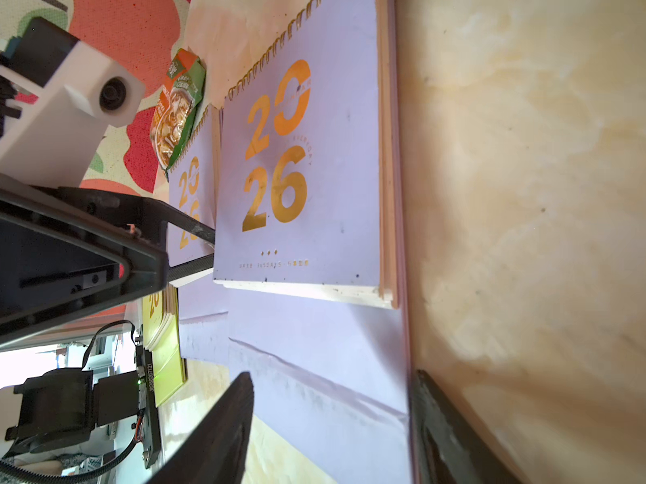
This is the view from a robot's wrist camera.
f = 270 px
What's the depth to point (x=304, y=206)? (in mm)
124 mm
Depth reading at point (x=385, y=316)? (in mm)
110 mm
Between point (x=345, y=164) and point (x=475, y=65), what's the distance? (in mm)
53 mm
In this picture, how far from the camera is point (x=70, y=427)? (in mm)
363 mm
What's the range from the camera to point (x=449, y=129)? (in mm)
94 mm
